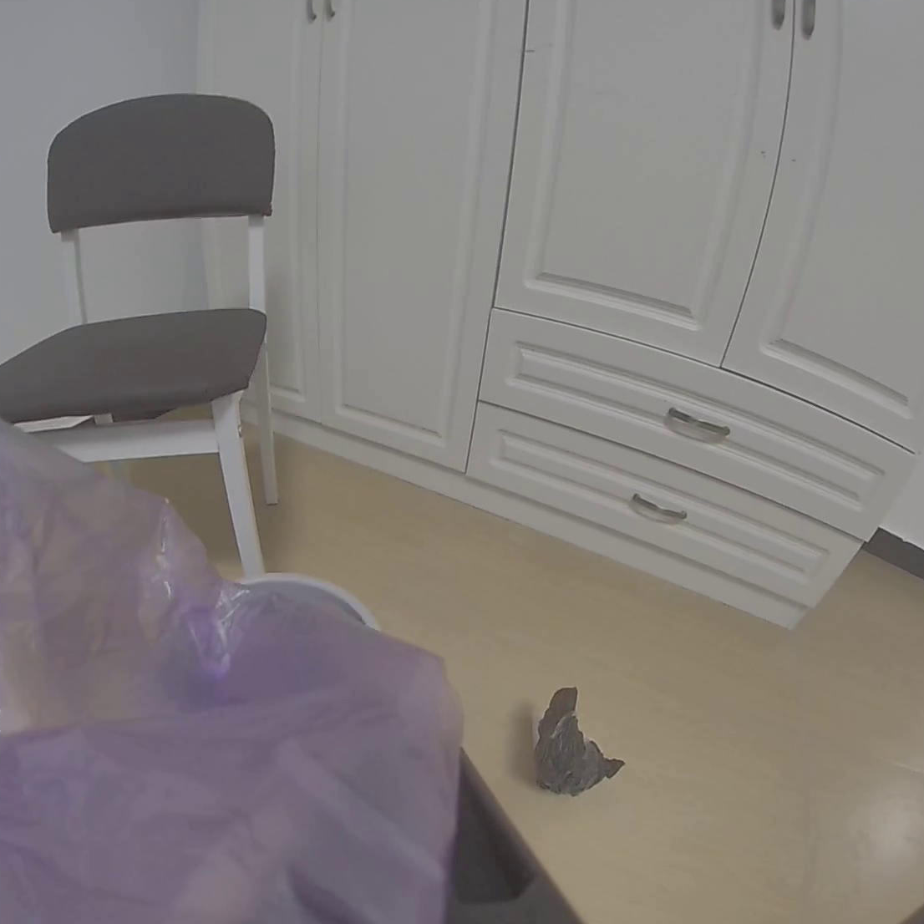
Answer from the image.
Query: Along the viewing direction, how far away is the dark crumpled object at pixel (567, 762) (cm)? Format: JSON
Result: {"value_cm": 40.9}
